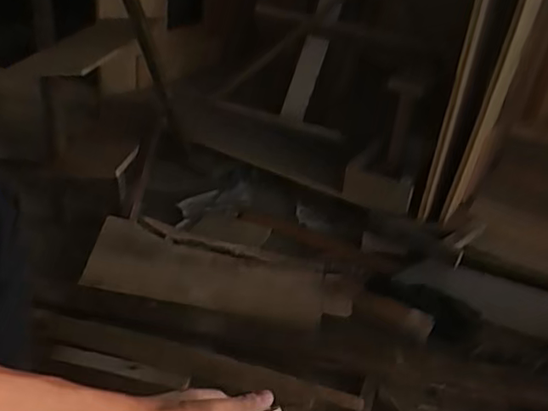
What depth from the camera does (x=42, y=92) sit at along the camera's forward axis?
1.260 meters

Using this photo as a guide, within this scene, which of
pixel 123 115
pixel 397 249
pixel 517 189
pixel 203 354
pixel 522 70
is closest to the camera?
pixel 203 354

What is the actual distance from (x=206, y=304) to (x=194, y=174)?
0.509 meters

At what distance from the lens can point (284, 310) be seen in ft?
3.331

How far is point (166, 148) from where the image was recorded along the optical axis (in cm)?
137.2

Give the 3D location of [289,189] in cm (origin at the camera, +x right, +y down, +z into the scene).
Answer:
(3.5, -3.6, 133.1)

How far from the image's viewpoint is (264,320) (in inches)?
38.84

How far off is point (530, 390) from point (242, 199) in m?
0.721

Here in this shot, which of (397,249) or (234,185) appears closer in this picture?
(397,249)

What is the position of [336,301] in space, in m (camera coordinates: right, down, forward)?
(0.114, 0.173, 1.042)

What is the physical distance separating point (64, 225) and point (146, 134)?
26.0 centimetres

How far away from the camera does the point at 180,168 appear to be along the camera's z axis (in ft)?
4.607

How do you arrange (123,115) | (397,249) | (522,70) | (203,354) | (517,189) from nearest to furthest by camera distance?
1. (203,354)
2. (397,249)
3. (123,115)
4. (517,189)
5. (522,70)

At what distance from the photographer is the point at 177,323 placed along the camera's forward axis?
0.918m

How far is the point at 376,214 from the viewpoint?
125.6cm

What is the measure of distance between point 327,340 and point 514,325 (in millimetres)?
354

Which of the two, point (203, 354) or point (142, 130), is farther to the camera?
point (142, 130)

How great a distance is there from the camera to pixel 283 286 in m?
1.047

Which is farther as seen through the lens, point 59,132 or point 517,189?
point 517,189

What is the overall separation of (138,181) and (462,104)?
696 mm

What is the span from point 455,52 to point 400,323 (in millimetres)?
576

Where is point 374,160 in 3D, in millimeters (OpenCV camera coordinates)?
(240, -107, 1379)

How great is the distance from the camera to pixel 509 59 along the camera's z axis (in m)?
1.156
